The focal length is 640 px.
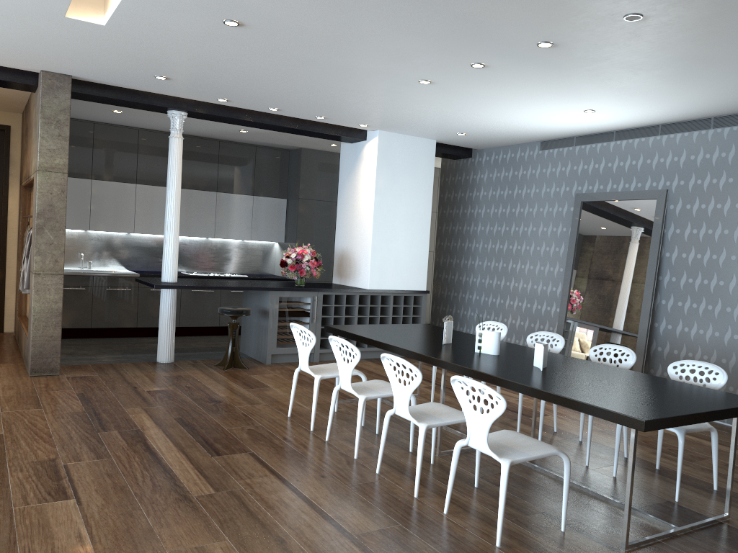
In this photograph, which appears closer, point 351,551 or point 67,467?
point 351,551

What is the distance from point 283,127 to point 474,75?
10.2ft

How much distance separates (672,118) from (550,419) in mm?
3322

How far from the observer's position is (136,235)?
9667 mm

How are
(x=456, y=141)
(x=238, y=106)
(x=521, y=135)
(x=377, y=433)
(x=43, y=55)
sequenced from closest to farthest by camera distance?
1. (x=377, y=433)
2. (x=43, y=55)
3. (x=238, y=106)
4. (x=521, y=135)
5. (x=456, y=141)

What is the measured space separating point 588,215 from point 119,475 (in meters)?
5.82

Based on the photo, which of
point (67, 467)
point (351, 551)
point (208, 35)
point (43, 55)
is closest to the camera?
point (351, 551)

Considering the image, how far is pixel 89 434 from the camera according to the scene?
466 cm

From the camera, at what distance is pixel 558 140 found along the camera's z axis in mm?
8021

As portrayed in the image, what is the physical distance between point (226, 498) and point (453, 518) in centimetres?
130

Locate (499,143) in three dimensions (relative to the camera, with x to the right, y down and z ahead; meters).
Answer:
(1.77, -1.80, 8.66)

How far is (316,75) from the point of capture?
18.9ft

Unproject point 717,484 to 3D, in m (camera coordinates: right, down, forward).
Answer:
(2.35, 1.40, 4.31)

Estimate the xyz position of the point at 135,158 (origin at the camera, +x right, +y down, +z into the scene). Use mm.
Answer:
(-3375, -1701, 9225)

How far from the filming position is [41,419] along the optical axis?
4.95 metres

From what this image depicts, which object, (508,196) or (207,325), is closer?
(508,196)

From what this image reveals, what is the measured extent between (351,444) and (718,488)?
2.56 meters

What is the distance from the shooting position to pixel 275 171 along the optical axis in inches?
408

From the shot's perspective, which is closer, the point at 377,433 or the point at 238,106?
the point at 377,433

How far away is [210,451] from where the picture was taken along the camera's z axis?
447cm

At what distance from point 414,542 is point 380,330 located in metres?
2.77

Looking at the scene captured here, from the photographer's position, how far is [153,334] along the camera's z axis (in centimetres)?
916

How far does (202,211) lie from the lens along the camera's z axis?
32.1 feet
